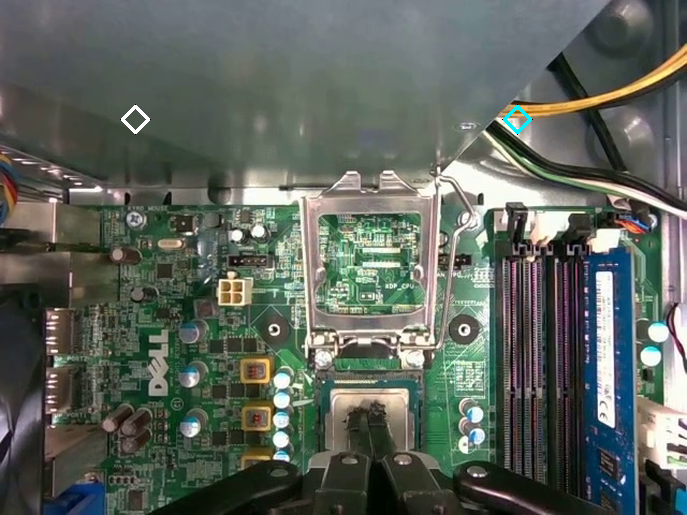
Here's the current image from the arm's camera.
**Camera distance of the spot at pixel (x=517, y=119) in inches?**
7.1 inches

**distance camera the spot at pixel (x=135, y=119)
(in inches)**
3.9 inches

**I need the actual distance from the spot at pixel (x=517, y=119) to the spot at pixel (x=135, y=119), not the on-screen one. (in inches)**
5.9 inches

